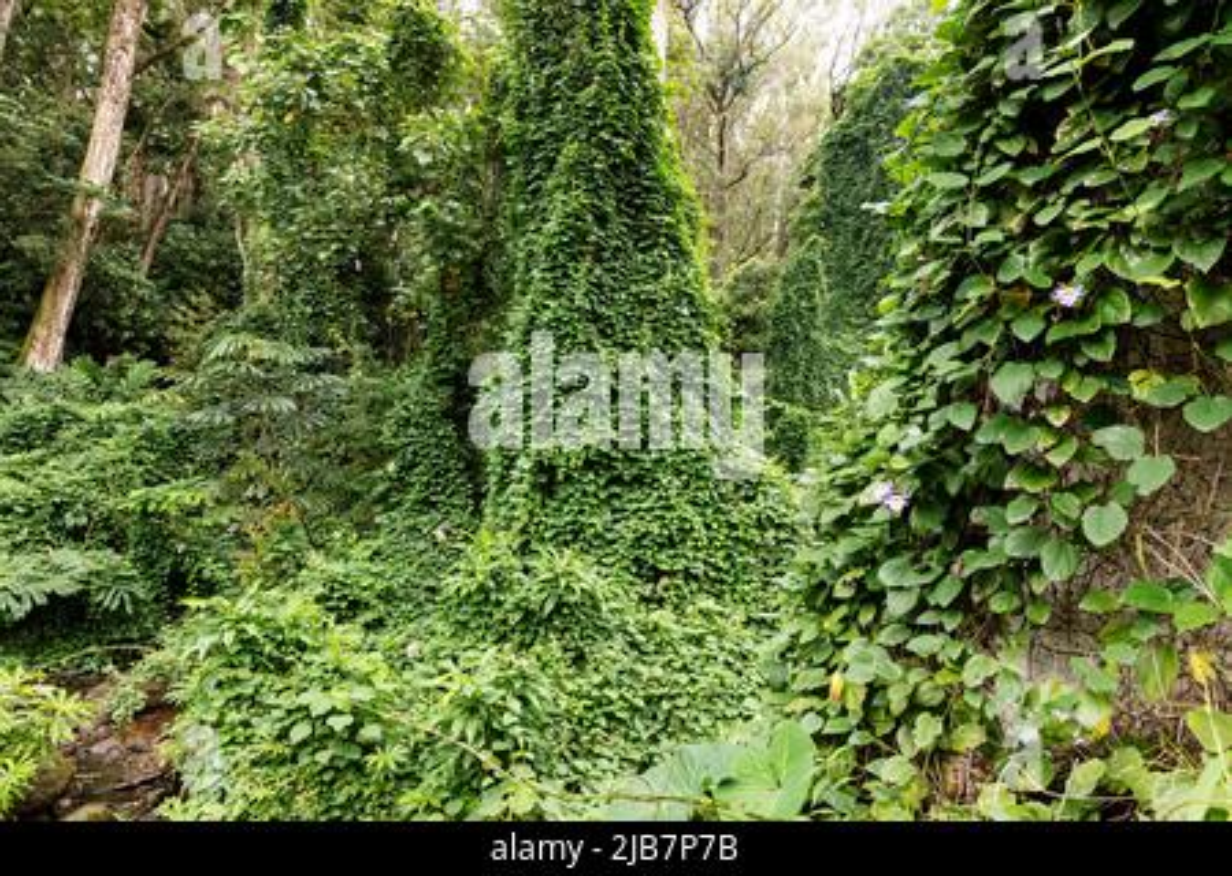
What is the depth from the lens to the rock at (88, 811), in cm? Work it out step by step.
Edges: (61, 817), (117, 816)
Real size parallel to the image plane ≈ 31.6 cm
Size in pixels = √((117 - 61)² + (817 - 816)²) = 56 px
Focal length ≈ 670 px
Distance = focal length × real size / size in pixels = 670 × 31.6 / 56 = 378.1 cm
